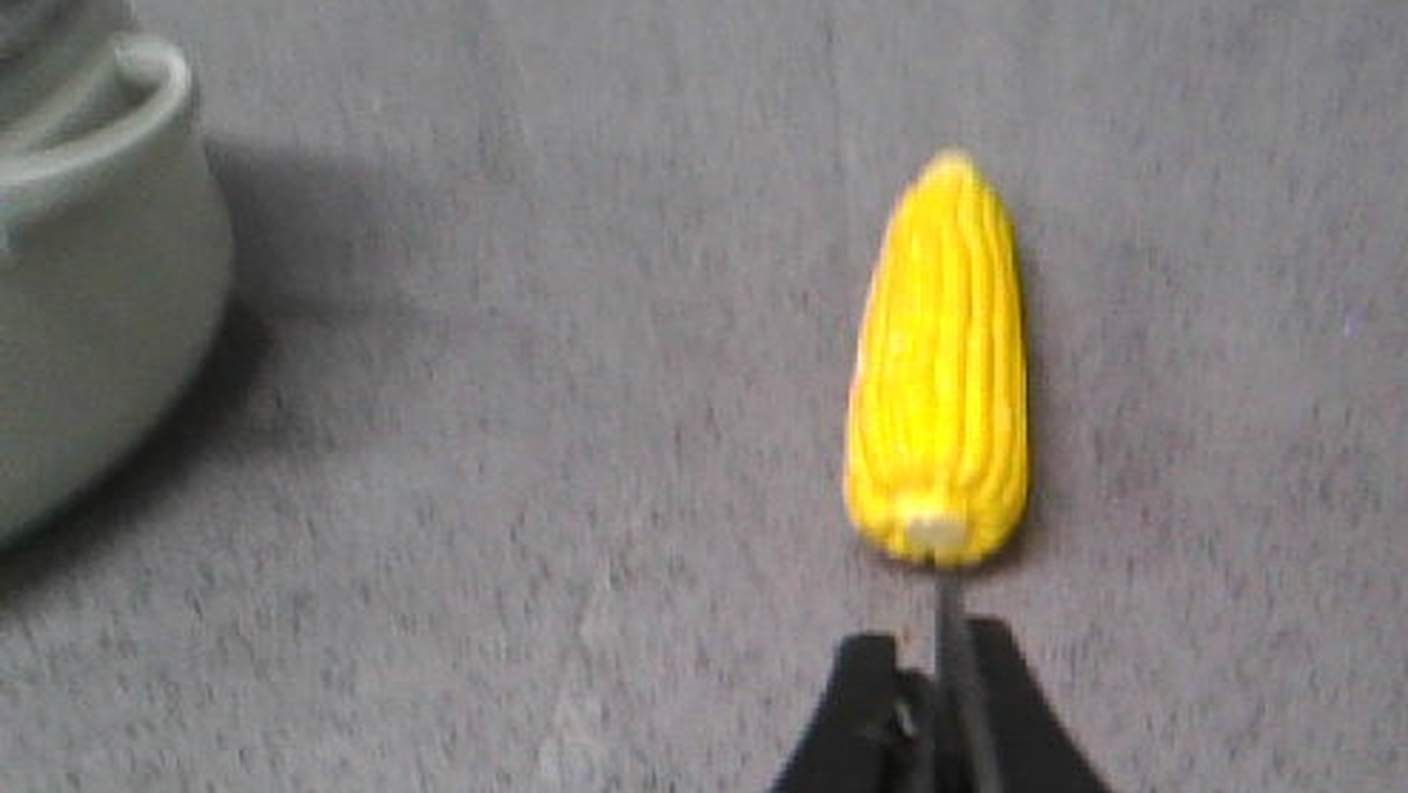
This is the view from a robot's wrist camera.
How much is the width of the yellow corn? Report lengths in cm. Round it. Tell me briefly. Answer: The span of the yellow corn from edge to edge is 5 cm.
